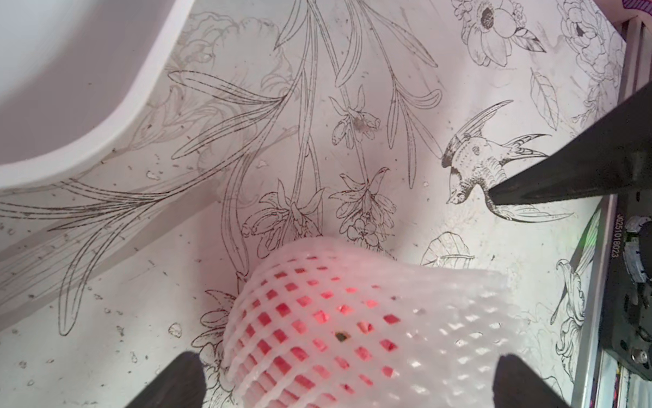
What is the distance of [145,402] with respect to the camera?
0.082 meters

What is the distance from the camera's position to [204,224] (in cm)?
19.1

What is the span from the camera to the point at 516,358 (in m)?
0.088

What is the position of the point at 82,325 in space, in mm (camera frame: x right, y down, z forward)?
(-101, 47, 167)

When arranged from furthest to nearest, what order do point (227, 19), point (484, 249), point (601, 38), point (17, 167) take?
point (601, 38)
point (484, 249)
point (227, 19)
point (17, 167)

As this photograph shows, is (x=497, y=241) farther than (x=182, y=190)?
Yes

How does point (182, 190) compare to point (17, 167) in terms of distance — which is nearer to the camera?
point (17, 167)

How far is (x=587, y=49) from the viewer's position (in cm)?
37.6

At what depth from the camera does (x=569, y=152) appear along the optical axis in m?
0.147

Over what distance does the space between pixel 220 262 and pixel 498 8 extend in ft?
1.043

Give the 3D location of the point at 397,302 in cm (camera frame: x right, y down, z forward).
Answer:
(2.6, 3.2, 13.4)

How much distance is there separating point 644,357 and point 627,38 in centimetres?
36.8

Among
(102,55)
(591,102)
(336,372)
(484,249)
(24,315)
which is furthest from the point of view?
(591,102)

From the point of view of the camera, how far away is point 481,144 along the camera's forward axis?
0.282m

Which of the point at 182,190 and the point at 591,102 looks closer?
the point at 182,190

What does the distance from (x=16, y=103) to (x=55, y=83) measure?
0.016 m

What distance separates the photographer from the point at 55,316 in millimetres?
164

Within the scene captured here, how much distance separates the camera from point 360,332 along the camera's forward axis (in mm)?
130

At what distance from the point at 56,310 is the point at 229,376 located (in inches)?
2.99

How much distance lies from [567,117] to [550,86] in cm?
3.4

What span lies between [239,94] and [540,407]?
187 mm

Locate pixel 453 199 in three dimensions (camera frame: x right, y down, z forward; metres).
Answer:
(0.094, -0.004, 0.262)

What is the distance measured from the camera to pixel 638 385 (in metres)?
0.320
